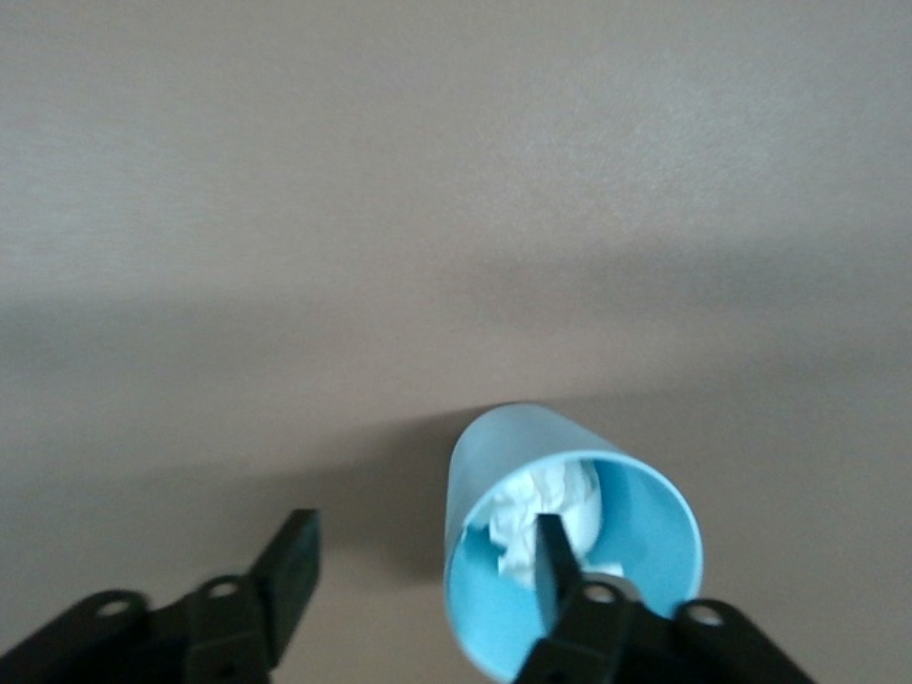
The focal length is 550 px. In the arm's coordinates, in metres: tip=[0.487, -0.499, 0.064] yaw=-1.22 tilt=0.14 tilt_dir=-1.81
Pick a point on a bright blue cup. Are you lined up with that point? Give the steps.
Bright blue cup: at (650, 533)
Going straight down, the gripper lands at: (416, 467)
Gap right in the image ≈ 0.076 m
Gap up in the image ≈ -0.004 m
Image right, in the arm's axes = (cos(yaw), sin(yaw)) = (cos(-1.22), sin(-1.22)) = (0.344, -0.939)
Image up, in the arm's axes = (-sin(yaw), cos(yaw)) = (0.939, 0.344)
Move = gap right × image right + gap up × image up = 0.076 × (0.344, -0.939) + (-0.004) × (0.939, 0.344) = (0.022, -0.073) m
New position = tip + move = (0.487, -0.499) + (0.022, -0.073) = (0.509, -0.572) m
Length of the move = √(0.022² + (-0.073)²) = 0.076 m
Lined up (within 0.02 m)? 0.076 ≥ 0.02, so no
